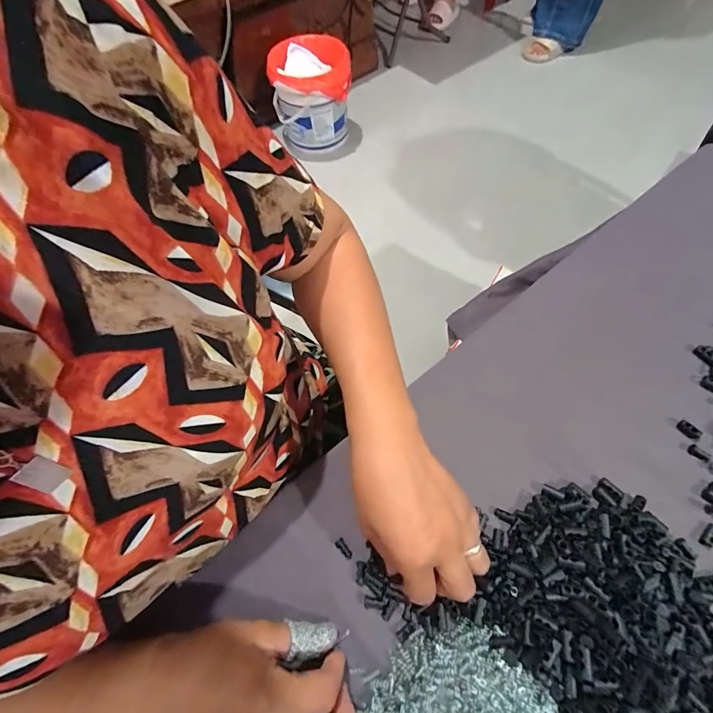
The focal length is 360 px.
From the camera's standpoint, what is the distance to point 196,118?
0.606ft

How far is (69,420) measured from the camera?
0.184 m

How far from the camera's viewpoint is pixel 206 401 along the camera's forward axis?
0.225 meters

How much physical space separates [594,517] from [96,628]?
375mm

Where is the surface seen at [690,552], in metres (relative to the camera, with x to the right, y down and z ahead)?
(0.281, 0.164, 0.301)

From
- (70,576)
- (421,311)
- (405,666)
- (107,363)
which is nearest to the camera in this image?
(107,363)

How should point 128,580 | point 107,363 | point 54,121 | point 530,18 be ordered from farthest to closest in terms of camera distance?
point 530,18, point 128,580, point 107,363, point 54,121

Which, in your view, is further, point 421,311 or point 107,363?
point 421,311

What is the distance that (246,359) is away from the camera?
236 millimetres

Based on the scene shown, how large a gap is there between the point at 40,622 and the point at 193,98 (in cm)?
29.2

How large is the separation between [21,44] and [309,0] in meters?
1.676

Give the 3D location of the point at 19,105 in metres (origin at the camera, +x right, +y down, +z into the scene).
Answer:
(-0.125, -0.093, 0.132)

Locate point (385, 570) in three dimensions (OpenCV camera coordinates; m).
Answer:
(0.024, 0.177, 0.296)

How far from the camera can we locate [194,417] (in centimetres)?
22.4

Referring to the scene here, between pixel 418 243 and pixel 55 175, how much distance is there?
3.582ft

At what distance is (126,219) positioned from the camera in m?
0.162

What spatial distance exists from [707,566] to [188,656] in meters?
0.408

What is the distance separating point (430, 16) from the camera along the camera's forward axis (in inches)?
68.05

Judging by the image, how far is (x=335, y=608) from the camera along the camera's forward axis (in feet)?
0.980

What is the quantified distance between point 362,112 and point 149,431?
191.4 centimetres

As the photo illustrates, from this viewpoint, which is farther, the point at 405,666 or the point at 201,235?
the point at 405,666

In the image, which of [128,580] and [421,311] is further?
[421,311]

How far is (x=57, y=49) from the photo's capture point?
14.2 centimetres
